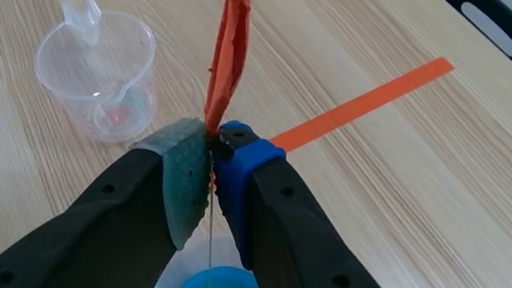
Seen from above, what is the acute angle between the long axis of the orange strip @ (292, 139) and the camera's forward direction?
57°
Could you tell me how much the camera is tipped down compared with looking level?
60°
